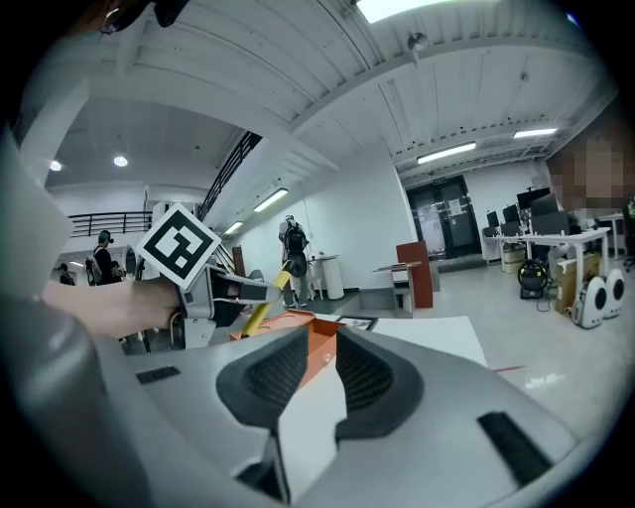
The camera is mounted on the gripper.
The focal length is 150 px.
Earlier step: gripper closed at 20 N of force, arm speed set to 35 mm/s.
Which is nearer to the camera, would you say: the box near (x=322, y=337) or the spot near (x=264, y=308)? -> The spot near (x=264, y=308)
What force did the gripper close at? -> The gripper closed at 20 N.
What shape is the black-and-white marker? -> square, tilted like a diamond
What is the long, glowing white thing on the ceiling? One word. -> light
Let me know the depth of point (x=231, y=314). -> 0.20 m
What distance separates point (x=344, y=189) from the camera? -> 2.81 m
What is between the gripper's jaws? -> a flat white piece
